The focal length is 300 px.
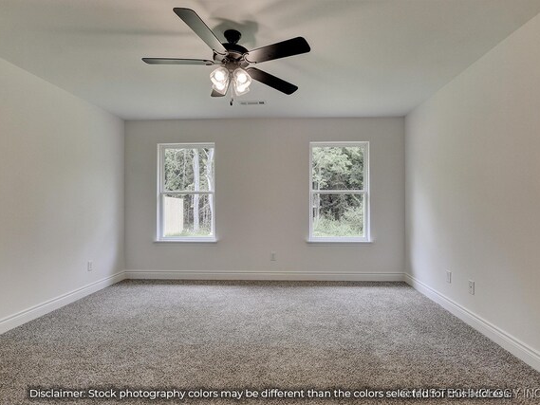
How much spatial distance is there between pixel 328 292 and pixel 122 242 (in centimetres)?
302

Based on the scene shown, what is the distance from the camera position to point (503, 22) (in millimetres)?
2026

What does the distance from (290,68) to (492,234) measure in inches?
87.1

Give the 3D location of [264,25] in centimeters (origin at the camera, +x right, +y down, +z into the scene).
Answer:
(-4, -124, 208)

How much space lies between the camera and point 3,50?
95.0 inches

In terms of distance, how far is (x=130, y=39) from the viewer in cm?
225

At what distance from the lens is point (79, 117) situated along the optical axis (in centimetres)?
349

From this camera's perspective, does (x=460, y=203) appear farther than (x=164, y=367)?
Yes

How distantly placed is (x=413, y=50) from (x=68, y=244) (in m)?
3.93

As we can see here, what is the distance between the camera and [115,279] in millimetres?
4156

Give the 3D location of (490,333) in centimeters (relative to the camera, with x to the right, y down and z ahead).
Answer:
(178, 106, 239)

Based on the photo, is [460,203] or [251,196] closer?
[460,203]

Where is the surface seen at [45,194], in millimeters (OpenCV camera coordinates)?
(-2270, -76, 3002)

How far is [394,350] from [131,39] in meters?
3.05

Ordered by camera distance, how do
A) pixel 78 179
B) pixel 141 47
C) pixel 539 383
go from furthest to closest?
pixel 78 179 → pixel 141 47 → pixel 539 383

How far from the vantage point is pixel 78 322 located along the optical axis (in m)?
2.76

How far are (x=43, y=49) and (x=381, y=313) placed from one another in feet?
12.5

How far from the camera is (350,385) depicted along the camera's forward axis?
1763mm

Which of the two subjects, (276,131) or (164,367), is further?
(276,131)

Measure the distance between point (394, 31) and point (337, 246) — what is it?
2809 mm

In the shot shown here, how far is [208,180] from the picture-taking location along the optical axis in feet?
14.5

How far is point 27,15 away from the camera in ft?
6.50

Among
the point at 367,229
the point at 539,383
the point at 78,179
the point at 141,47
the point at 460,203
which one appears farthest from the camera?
the point at 367,229
